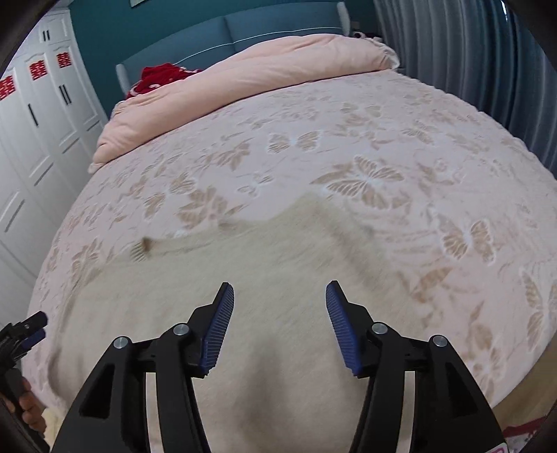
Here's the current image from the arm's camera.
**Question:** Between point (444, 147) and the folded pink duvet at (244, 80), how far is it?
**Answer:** 80.8 centimetres

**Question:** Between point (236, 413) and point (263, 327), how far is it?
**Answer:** 9.1 centimetres

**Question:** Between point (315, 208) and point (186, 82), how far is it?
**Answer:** 100.1 centimetres

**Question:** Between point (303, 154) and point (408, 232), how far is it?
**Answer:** 24.7 centimetres

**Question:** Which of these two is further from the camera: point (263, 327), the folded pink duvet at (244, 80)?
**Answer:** the folded pink duvet at (244, 80)

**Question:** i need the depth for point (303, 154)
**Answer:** 39.2 centimetres

